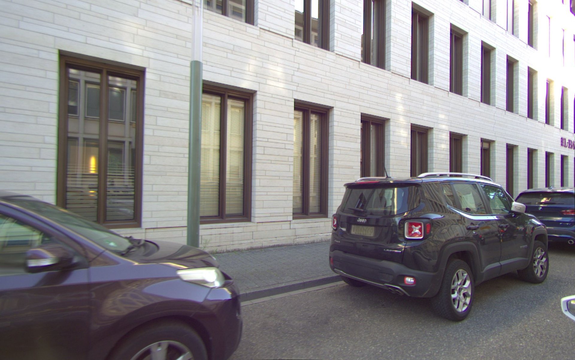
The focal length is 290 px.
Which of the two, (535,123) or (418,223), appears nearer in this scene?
(418,223)

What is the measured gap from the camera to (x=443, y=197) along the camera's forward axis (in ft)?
11.9

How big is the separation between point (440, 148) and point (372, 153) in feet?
10.3

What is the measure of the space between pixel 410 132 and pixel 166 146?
851 cm

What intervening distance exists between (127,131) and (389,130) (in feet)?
29.6

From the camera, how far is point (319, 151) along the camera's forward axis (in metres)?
8.54

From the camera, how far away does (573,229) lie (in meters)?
6.67

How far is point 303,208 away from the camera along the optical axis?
8.11 meters

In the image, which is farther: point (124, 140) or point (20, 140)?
point (124, 140)

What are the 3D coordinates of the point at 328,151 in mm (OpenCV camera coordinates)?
(1110, -821, 8380)

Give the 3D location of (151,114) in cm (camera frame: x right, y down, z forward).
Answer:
(-271, -127, 577)

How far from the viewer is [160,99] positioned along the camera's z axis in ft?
19.3

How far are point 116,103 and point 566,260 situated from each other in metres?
12.7

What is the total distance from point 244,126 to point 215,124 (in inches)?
27.3

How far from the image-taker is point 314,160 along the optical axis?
8.44 meters

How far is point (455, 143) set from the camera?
1241 cm

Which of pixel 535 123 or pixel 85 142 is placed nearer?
pixel 85 142

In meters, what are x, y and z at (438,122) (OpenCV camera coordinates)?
(5.62, -2.15, 11.13)

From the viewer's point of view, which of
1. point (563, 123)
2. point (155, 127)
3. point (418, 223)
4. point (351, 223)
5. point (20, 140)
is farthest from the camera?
point (563, 123)

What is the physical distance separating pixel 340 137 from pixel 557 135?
57.8ft

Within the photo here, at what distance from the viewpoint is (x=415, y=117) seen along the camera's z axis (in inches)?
408

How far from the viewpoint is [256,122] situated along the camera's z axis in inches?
275

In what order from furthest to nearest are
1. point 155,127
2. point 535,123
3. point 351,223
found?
1. point 535,123
2. point 155,127
3. point 351,223
